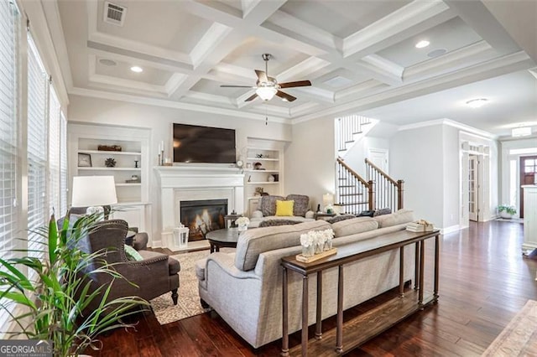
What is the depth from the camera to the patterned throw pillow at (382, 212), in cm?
403.5
